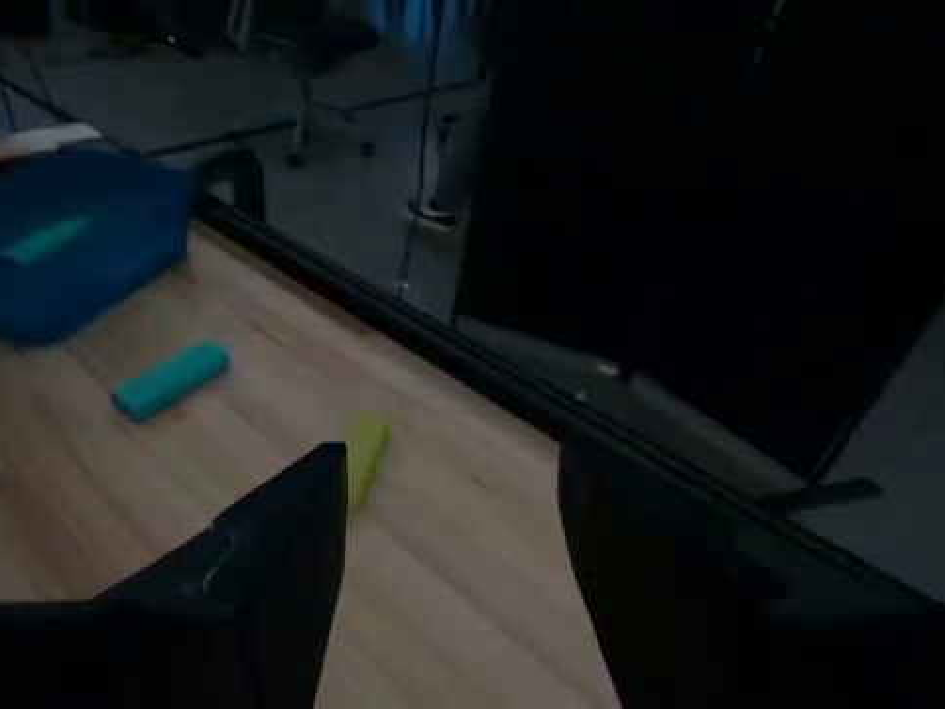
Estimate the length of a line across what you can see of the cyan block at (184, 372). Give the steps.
Actual size ≈ 7.8 cm
Edges: (120, 409), (227, 349)
Size in the image = √((227 − 120)² + (409 − 349)²) = 123 px
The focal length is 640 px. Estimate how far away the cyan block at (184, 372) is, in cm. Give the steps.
Distance from the camera = focal length × actual size / size in the image = 640 × 7.8 / 123 = 40.6 cm
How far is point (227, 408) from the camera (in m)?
0.404
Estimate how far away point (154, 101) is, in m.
3.358
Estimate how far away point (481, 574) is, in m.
0.324
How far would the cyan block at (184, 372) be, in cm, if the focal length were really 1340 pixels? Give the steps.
Distance from the camera = focal length × actual size / size in the image = 1340 × 7.8 / 123 = 85.0 cm
